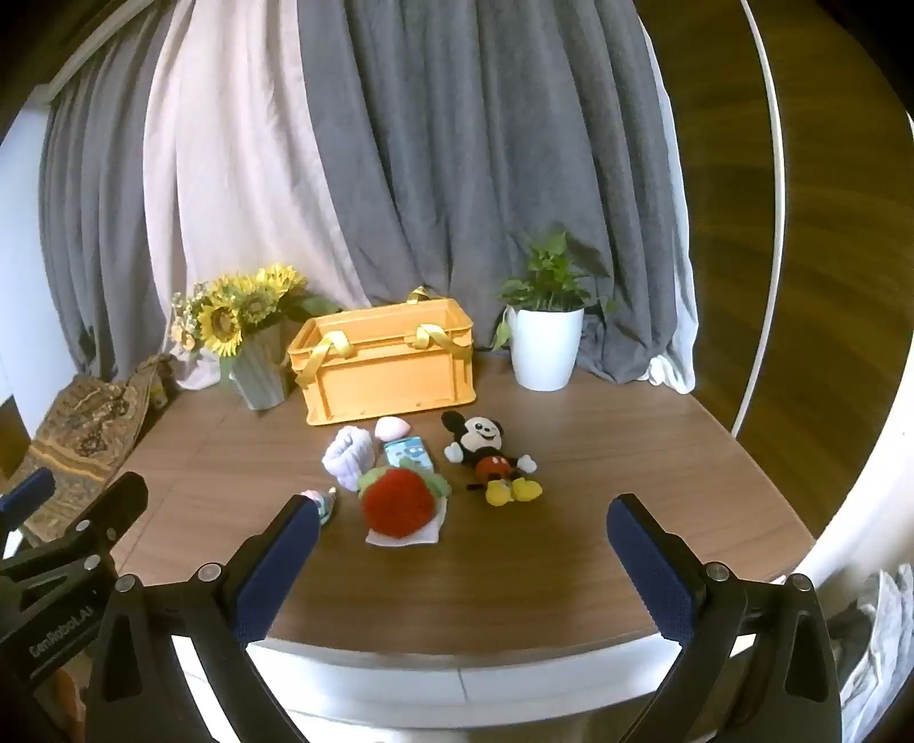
Would a photo of the white pot at x=544, y=339 taken from the same distance as one of the red plush at x=398, y=504 show it smaller?
A: yes B: no
Answer:
B
Someone mistakenly called the bigger of these two the smaller one. Which did they call smaller, the white pot at x=544, y=339 or the red plush at x=398, y=504?
A: the red plush B: the white pot
Answer:
B
